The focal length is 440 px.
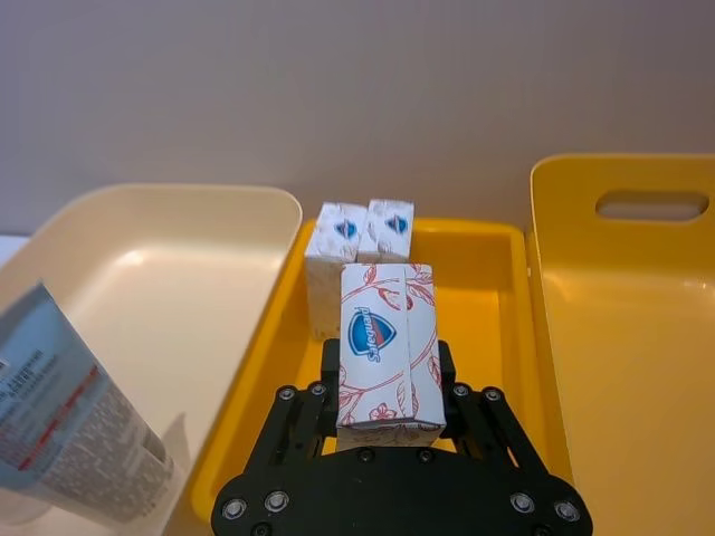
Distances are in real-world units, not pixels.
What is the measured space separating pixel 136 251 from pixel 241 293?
0.144 m

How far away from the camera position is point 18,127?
1.379 ft

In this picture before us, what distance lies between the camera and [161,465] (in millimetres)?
259

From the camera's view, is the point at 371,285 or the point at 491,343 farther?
the point at 491,343

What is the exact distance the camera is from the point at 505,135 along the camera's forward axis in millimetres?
333

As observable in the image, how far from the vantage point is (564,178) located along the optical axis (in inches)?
13.40

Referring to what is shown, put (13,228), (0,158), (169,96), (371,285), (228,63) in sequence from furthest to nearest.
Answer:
(13,228) → (0,158) → (169,96) → (228,63) → (371,285)

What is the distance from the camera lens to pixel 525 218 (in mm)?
379

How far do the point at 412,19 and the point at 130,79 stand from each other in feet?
0.780

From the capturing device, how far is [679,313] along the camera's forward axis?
360 millimetres

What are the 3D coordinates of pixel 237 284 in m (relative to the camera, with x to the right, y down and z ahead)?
(-0.120, 0.016, 0.433)

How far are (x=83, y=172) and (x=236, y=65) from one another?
226 millimetres

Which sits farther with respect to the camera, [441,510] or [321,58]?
[321,58]

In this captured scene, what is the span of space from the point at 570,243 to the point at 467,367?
0.478ft

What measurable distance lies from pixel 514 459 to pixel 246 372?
18.4 cm

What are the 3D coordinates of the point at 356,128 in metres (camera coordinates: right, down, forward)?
(-0.002, -0.112, 0.353)

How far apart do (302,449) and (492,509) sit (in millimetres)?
55

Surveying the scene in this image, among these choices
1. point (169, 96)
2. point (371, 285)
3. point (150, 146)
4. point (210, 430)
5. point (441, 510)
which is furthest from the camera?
point (150, 146)

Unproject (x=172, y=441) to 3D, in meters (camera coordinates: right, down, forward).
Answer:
(-0.138, 0.129, 0.323)

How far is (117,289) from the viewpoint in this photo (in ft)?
1.460

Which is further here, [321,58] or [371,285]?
[321,58]

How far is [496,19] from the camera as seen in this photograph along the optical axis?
0.918 ft

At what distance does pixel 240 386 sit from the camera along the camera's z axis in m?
0.266
